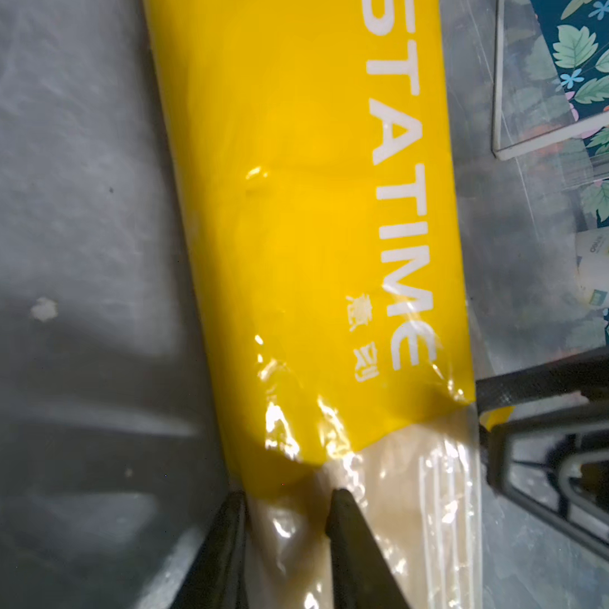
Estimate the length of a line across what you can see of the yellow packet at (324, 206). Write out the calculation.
Real size ~ 7.8 cm
Edges: (185, 231), (452, 184)
Apparent size = sqrt((452 - 185)**2 + (231 - 184)**2) = 271 px
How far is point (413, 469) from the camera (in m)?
0.107
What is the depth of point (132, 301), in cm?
9.4
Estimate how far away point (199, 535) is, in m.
0.100
